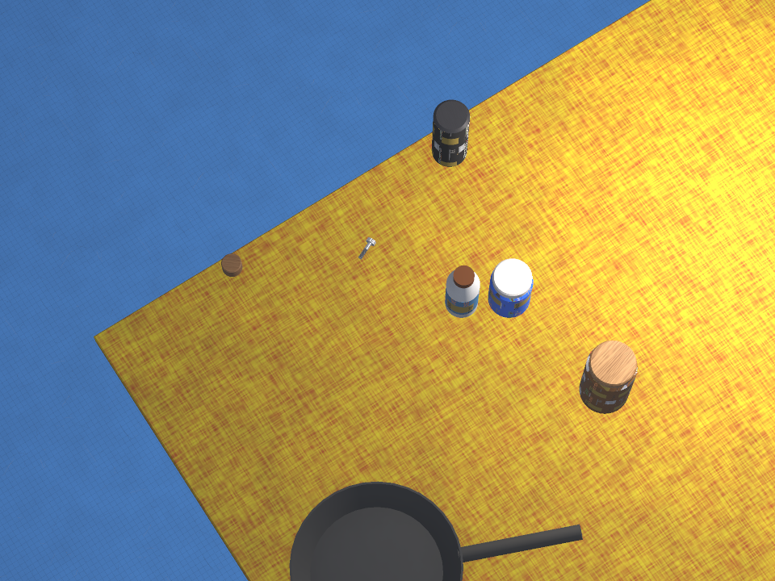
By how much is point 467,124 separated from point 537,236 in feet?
0.68

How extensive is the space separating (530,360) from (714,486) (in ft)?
1.04

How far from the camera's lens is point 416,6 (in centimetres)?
415.8

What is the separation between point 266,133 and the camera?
4.07 m

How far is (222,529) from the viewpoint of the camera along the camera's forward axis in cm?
292.8

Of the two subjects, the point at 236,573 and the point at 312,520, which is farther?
the point at 236,573

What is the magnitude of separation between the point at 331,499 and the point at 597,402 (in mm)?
399

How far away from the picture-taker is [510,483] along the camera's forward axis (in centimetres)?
294.9

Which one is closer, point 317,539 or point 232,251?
point 317,539

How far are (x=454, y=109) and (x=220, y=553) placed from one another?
1164 millimetres

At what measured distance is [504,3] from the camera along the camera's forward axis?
4.16 meters

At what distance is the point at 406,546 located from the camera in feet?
9.56

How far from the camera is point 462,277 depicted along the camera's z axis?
9.599ft

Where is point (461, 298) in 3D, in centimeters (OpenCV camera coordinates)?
(10.5, 1.1, 295.1)

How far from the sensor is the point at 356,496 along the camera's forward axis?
9.564 ft

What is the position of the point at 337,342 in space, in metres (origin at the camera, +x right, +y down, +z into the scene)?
(-0.073, 0.076, 3.018)

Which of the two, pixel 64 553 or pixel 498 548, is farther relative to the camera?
pixel 64 553
